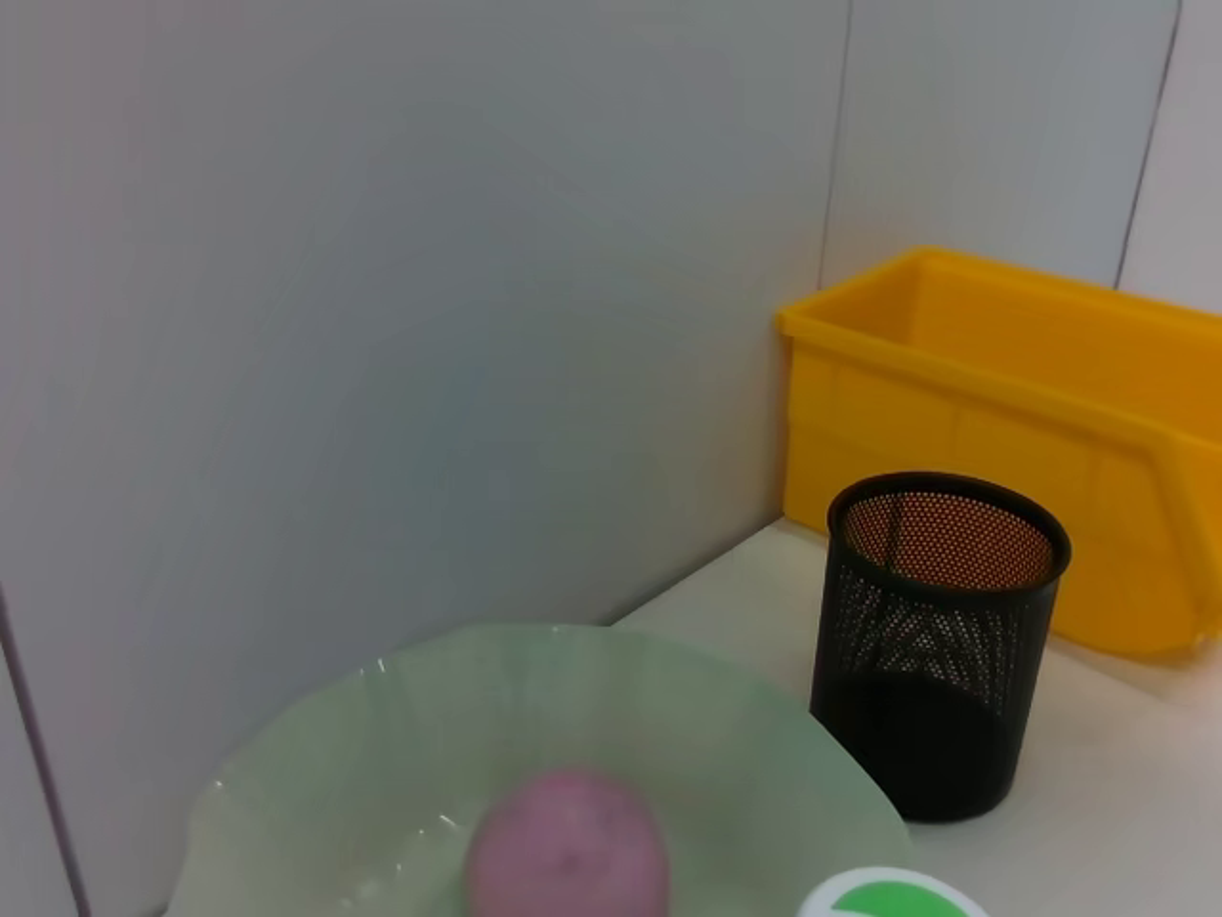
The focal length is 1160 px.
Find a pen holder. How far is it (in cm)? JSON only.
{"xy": [936, 640], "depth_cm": 39.8}
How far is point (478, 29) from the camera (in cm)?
36.8
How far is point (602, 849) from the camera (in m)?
0.36
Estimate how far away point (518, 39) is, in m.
0.38
